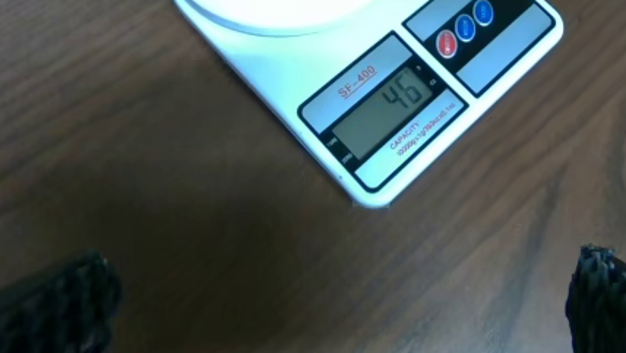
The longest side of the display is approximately 51 millimetres.
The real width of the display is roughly 21 millimetres.
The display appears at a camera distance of 235 millimetres.
